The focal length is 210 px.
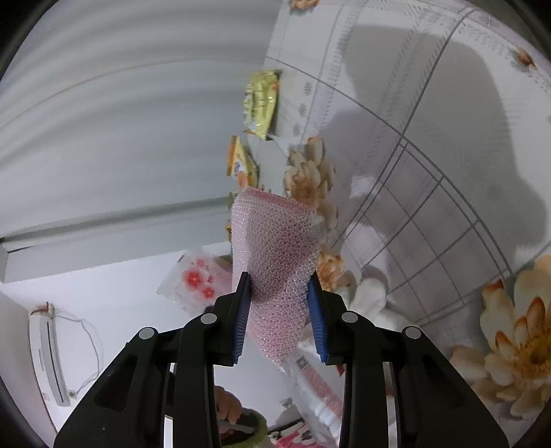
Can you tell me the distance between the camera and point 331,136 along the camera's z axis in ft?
0.574

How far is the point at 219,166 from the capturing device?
1046 millimetres

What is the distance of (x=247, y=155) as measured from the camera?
1.140 ft

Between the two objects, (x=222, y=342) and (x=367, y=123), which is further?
(x=367, y=123)

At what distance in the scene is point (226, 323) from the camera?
0.079 m

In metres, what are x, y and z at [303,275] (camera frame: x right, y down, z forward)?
(0.012, 0.026, 0.113)

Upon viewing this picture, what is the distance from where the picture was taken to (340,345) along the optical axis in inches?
2.63

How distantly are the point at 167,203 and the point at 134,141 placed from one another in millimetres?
438

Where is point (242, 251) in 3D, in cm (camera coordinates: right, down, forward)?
(-2.4, 1.5, 13.0)

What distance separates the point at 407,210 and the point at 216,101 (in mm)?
905

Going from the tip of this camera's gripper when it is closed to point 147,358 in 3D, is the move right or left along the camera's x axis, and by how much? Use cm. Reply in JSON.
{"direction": "left", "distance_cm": 4.6}

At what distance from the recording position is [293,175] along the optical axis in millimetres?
251

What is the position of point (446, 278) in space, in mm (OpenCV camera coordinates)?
(100, 32, 98)

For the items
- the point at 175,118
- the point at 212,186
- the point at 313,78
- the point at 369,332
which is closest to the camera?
the point at 369,332

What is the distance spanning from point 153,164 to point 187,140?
0.687ft

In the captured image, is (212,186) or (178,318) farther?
(178,318)

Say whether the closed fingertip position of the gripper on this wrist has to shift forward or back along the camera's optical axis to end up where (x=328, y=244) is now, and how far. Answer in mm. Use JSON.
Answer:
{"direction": "forward", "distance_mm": 83}

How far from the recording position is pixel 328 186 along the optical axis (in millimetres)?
195

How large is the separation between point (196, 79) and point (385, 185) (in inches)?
34.22

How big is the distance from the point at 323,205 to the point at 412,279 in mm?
112

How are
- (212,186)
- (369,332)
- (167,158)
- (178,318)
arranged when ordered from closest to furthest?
(369,332), (167,158), (212,186), (178,318)

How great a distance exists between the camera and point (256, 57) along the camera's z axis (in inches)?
26.02

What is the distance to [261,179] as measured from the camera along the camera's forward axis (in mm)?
349

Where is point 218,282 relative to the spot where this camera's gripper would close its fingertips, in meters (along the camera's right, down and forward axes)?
(-0.076, 0.029, 0.108)

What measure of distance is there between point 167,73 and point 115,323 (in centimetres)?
163.3

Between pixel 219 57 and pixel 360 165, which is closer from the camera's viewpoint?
pixel 360 165

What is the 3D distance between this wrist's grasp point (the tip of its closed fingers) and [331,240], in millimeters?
93
